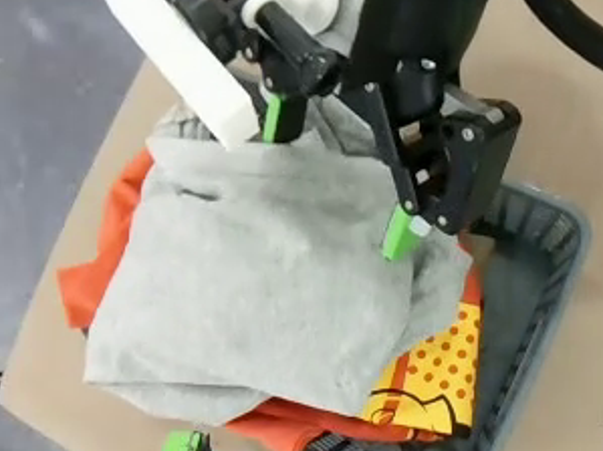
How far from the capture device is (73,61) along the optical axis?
173.5 cm

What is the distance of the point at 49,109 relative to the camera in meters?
1.728

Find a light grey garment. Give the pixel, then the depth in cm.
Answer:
(265, 270), 38.6 cm

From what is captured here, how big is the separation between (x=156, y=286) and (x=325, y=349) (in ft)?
0.329

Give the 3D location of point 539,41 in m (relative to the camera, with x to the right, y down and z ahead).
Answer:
(0.203, -0.160, 0.594)

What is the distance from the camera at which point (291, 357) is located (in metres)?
0.391

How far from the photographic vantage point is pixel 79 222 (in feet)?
2.180

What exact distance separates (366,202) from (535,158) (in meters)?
0.239

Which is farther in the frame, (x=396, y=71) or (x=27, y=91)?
(x=27, y=91)

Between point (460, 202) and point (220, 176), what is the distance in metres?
0.152

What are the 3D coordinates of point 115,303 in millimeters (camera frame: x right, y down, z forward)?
(-108, 45, 414)

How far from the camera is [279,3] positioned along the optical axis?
0.241 meters

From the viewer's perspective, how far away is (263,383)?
1.297 ft

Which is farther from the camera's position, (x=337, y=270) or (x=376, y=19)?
(x=337, y=270)

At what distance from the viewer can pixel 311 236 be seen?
382 mm

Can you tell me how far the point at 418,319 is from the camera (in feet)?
1.371

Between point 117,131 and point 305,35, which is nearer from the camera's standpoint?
point 305,35

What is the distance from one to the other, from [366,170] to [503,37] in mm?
272
